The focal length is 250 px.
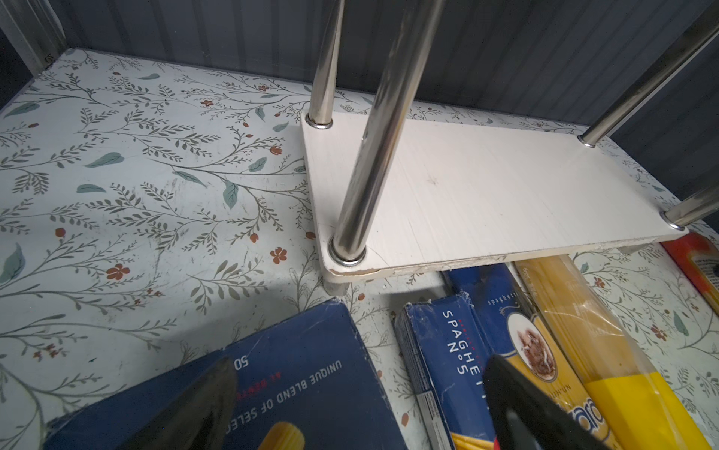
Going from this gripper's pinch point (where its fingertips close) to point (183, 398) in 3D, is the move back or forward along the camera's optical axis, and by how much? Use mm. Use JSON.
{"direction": "back", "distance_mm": 22}

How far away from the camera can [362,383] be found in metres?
0.139

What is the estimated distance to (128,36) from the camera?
1.298ft

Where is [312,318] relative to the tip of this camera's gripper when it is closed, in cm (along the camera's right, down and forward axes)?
(-2.7, 0.1, 5.7)

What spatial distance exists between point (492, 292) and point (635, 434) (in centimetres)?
14.1

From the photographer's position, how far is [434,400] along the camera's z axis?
0.599 feet

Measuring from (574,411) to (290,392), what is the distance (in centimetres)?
23.4

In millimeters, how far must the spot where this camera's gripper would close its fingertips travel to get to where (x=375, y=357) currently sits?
137

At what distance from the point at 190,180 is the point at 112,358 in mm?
167

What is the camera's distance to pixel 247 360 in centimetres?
13.2

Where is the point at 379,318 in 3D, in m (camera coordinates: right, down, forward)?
(0.019, 0.082, 0.239)

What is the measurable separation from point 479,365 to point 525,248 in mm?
118

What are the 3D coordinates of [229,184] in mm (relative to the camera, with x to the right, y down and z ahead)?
(-148, -44, 286)

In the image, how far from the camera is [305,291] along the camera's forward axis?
23.7 centimetres

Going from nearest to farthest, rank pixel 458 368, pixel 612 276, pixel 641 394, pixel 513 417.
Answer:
pixel 513 417
pixel 458 368
pixel 641 394
pixel 612 276

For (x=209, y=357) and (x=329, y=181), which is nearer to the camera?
(x=209, y=357)

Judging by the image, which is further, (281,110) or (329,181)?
(281,110)

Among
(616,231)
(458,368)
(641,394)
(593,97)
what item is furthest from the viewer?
(593,97)

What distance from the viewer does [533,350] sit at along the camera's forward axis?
229 millimetres

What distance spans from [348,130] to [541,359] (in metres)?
0.283

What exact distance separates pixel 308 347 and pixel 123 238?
0.208m

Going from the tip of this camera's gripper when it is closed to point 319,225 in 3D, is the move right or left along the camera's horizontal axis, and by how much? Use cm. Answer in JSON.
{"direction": "left", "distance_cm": 3.2}

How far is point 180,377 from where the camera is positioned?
0.398 ft

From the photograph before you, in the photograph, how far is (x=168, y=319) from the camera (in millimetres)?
198

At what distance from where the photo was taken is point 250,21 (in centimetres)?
40.9

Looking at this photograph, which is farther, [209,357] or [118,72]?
[118,72]

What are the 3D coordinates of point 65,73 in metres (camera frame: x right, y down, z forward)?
(-0.383, -0.185, 0.327)
